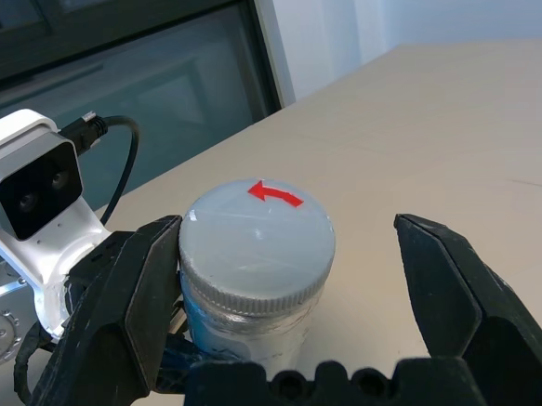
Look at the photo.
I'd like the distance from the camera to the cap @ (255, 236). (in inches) 5.0
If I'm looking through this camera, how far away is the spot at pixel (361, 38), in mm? 1099
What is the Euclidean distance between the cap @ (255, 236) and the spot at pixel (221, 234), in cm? 1.2
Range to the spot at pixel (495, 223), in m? 0.411
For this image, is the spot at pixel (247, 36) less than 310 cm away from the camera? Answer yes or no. yes
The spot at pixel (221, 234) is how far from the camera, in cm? 12.6
